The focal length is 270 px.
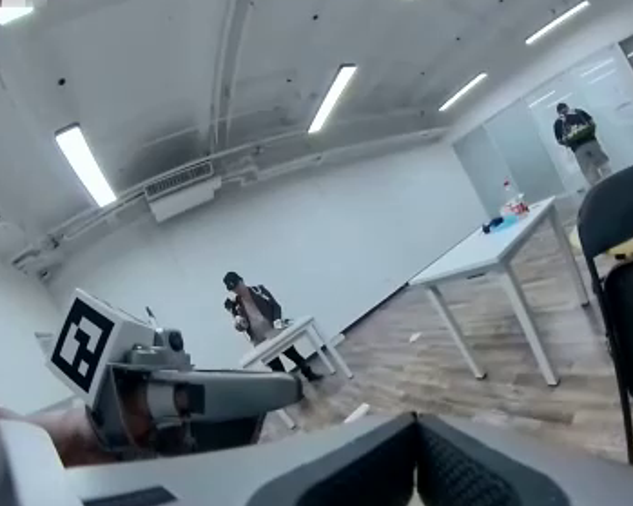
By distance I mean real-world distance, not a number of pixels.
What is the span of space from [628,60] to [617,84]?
480mm

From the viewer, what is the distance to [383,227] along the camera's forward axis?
4886mm

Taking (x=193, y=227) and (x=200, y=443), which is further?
(x=193, y=227)

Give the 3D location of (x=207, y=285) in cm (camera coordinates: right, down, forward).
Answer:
(-157.9, 44.3, 410.1)

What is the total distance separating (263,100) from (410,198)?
3.117 m

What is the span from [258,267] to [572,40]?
6.678m

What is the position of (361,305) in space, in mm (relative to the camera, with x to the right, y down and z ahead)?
(720, 870, 4459)

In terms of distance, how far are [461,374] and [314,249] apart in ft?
10.834

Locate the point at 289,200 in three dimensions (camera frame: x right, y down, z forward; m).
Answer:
(-0.459, -0.856, 4.667)

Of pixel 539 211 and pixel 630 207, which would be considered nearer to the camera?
pixel 630 207

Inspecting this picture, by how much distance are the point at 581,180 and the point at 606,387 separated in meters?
5.187

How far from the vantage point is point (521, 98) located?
4044 millimetres

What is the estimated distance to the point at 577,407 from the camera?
2.190 feet

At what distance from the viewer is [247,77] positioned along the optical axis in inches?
133.82

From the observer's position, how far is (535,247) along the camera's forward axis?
103.62 inches

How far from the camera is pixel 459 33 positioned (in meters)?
3.657

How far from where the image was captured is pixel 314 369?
3.562 m

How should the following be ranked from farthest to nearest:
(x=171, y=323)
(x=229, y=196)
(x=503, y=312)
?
(x=229, y=196) > (x=171, y=323) > (x=503, y=312)

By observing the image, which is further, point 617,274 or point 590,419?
point 590,419

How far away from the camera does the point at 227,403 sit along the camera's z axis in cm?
17.9

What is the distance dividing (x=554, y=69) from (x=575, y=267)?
4928 millimetres

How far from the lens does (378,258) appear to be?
4.713 meters

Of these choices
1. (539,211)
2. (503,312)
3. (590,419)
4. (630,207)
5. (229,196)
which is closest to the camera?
(630,207)
